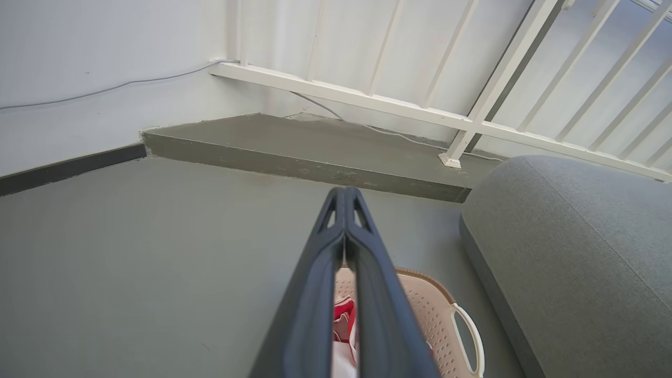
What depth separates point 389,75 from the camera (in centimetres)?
98.4

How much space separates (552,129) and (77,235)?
5.013ft

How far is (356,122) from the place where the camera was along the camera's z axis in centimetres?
108.8

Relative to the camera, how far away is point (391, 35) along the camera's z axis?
70.7cm

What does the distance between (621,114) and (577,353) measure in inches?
40.90

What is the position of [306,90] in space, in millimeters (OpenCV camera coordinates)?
(-85, -277, 785)

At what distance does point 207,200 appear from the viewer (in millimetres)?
660

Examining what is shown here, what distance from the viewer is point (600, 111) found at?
0.940m

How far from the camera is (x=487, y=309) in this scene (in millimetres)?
607

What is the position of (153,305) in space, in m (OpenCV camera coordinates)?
(-0.322, 0.222, 0.446)

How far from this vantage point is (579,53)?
0.759 metres

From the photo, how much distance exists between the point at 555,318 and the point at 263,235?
1.944ft

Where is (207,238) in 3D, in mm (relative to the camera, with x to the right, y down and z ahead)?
(-288, 130, 577)

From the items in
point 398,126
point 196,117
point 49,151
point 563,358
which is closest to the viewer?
point 563,358

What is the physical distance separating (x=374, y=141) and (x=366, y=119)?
138mm

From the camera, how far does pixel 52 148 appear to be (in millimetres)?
553

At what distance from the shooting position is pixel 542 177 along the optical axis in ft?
1.744

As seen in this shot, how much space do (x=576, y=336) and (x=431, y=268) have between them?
0.312 meters

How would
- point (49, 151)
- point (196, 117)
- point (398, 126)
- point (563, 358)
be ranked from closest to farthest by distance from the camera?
point (563, 358) < point (49, 151) < point (196, 117) < point (398, 126)

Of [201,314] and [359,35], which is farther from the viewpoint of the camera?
[359,35]

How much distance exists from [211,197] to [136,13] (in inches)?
17.28

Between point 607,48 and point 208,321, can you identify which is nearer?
point 208,321
